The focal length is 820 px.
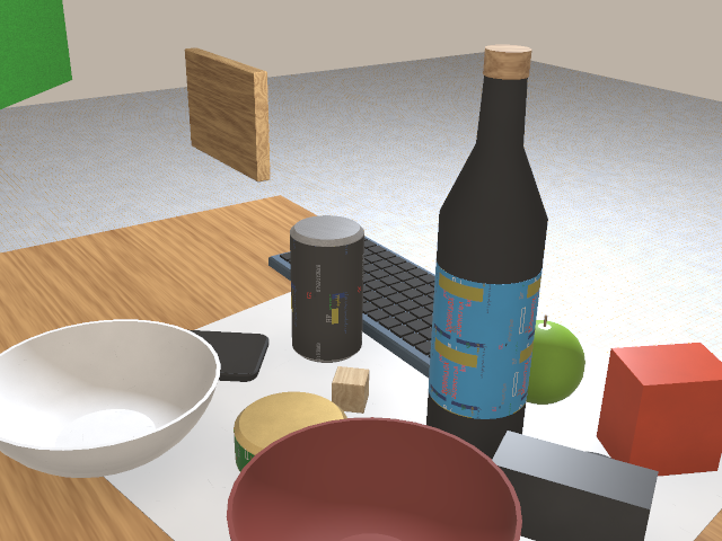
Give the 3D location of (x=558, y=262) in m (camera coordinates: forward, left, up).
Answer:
(2.828, -0.683, 0.029)

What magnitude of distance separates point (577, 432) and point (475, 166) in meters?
0.247

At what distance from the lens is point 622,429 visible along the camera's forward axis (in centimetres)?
60.8

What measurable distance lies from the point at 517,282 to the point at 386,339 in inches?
9.07

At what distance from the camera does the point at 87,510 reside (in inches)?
22.32

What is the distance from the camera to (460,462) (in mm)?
547

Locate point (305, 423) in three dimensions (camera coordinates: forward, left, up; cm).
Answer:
(60.4, 4.1, -11.2)

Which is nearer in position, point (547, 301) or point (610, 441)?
point (610, 441)

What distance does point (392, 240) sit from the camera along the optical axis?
9.766 feet

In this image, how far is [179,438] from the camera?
588mm

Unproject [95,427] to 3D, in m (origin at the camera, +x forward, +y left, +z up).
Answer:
(0.646, 0.209, -0.124)

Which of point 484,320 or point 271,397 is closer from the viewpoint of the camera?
point 484,320

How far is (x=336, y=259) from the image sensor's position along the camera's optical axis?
2.309 ft

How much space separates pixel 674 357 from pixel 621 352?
0.038 meters

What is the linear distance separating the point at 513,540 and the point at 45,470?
0.316 m

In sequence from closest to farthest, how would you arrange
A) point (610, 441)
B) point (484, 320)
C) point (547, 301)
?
point (484, 320), point (610, 441), point (547, 301)

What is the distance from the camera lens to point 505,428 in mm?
613

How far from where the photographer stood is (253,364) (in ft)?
2.391

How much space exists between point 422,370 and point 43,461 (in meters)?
0.327

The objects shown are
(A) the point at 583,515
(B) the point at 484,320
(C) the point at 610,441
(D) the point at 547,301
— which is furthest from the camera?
(D) the point at 547,301

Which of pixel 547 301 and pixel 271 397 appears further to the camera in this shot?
pixel 547 301

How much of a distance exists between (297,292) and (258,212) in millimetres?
395

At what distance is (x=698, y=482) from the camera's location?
23.78 inches
